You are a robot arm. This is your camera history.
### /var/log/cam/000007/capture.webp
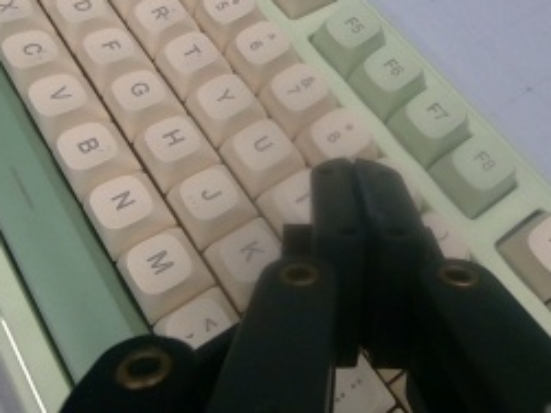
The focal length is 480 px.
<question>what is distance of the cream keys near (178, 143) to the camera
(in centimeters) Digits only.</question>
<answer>12.6</answer>
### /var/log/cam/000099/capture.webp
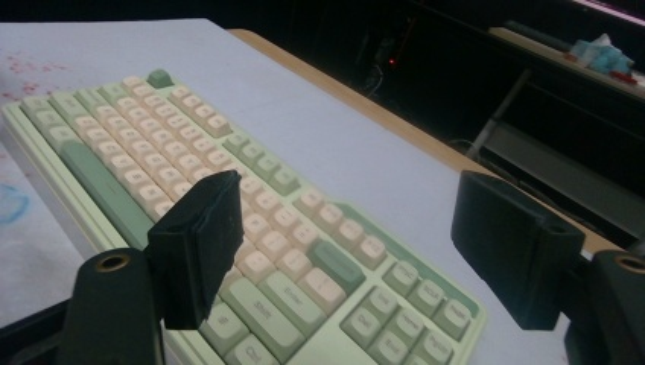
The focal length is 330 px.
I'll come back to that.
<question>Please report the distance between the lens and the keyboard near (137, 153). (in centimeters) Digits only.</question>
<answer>24.1</answer>
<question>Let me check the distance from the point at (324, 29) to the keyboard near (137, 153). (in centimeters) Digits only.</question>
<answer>164.7</answer>
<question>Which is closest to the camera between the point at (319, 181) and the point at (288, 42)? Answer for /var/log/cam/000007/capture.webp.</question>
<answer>point at (319, 181)</answer>
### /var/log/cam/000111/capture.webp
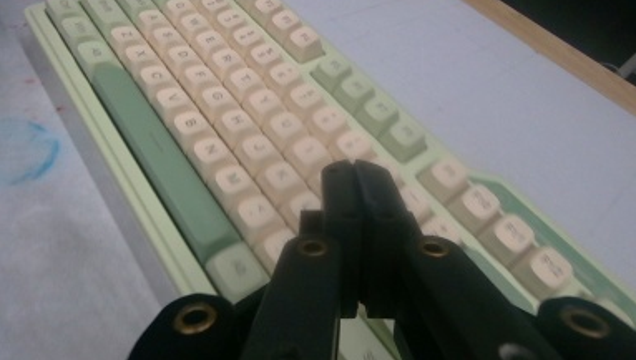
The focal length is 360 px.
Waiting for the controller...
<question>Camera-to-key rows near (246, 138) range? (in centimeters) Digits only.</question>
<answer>16.9</answer>
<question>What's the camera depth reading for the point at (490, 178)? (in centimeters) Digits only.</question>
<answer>17.8</answer>
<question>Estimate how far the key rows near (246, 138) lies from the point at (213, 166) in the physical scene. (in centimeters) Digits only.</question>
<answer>2.3</answer>
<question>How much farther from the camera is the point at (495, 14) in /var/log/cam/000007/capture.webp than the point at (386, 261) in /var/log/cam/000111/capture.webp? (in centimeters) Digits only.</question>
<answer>13.0</answer>
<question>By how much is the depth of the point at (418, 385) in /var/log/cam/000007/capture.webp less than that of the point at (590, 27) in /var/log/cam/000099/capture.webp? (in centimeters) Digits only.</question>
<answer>107.3</answer>
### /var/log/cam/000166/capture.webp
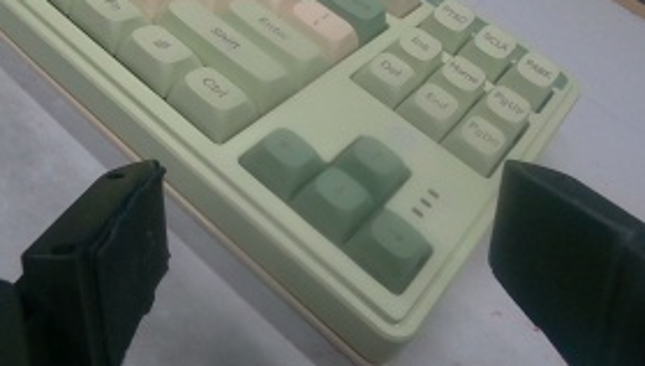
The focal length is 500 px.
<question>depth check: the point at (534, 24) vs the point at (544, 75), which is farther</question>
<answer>point at (534, 24)</answer>
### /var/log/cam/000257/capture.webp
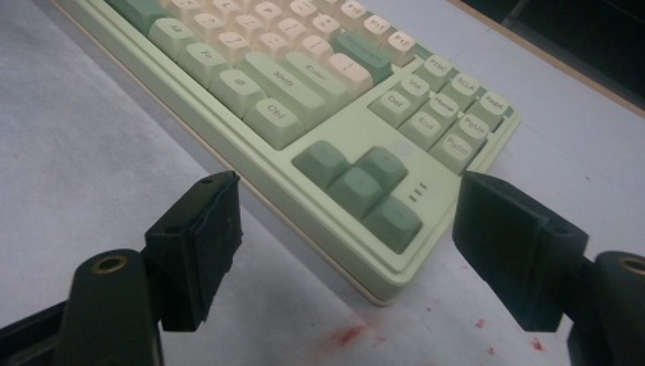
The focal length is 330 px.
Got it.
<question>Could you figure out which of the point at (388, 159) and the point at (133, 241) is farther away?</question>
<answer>point at (388, 159)</answer>
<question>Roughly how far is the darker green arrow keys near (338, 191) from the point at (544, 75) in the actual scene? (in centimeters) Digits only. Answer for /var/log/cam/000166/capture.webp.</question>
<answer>10.5</answer>
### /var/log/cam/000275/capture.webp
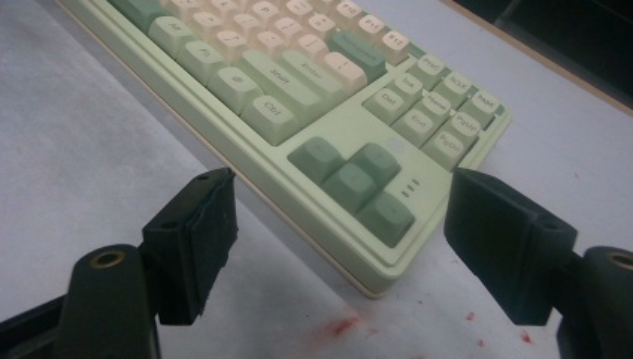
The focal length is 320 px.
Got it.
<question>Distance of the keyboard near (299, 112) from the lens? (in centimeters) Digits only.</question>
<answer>14.9</answer>
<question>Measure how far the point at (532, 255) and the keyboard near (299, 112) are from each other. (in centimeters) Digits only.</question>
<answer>10.8</answer>
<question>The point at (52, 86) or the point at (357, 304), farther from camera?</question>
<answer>point at (52, 86)</answer>
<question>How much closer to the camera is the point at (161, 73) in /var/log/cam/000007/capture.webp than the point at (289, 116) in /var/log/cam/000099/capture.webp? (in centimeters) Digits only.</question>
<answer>25.8</answer>
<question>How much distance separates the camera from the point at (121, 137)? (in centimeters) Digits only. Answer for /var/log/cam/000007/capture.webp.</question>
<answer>13.0</answer>
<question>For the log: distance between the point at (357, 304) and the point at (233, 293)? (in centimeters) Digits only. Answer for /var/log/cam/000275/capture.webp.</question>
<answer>5.0</answer>
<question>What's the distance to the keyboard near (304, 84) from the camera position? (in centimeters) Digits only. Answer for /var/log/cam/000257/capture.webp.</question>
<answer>16.3</answer>
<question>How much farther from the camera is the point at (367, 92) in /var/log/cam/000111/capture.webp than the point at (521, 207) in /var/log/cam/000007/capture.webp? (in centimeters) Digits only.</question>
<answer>6.2</answer>
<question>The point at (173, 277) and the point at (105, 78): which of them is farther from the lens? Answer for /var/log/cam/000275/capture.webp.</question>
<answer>point at (105, 78)</answer>
